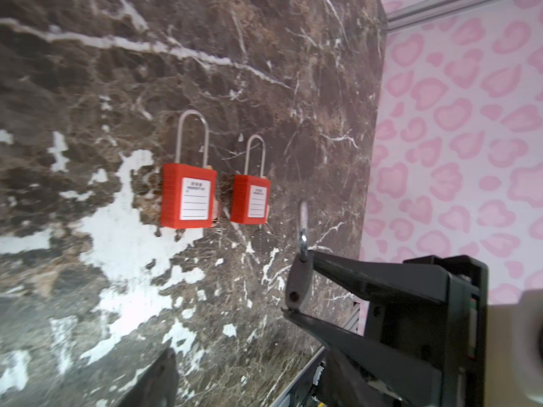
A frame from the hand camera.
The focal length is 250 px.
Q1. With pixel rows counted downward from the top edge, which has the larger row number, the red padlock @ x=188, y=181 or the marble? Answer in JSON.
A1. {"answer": "the marble"}

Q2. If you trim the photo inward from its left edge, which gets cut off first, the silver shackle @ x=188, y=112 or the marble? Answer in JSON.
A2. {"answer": "the marble"}

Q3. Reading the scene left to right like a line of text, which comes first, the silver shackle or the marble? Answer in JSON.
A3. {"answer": "the marble"}

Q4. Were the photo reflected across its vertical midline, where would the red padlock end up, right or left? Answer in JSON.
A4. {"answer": "right"}

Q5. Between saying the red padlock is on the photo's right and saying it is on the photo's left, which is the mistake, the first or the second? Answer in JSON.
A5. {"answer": "the first"}

